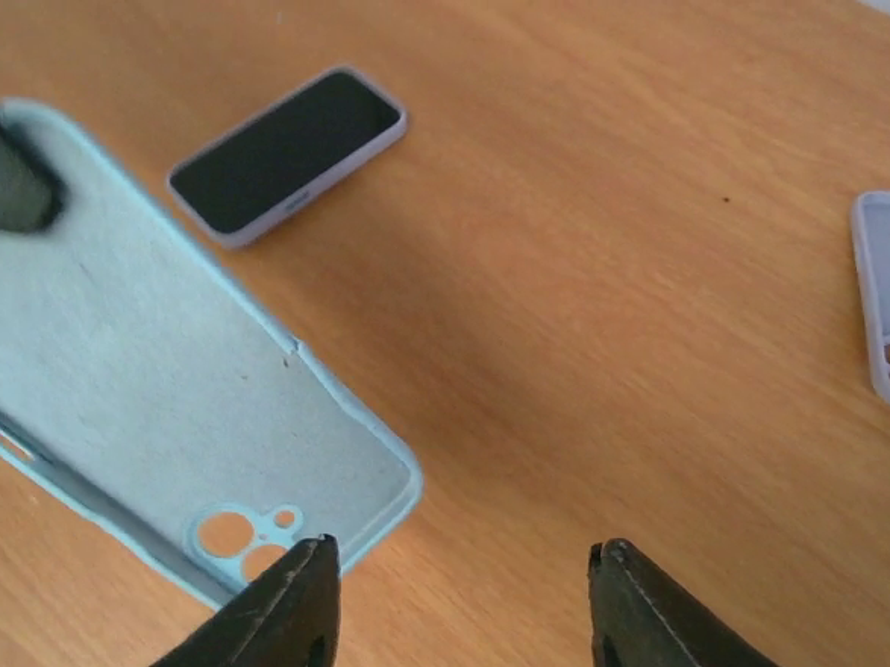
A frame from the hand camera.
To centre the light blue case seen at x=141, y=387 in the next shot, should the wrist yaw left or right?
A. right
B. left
B.
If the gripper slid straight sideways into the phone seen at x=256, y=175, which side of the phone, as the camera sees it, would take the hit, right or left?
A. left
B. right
B.
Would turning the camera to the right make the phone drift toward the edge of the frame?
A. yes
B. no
A.
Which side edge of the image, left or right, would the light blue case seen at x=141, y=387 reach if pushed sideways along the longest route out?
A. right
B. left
A.
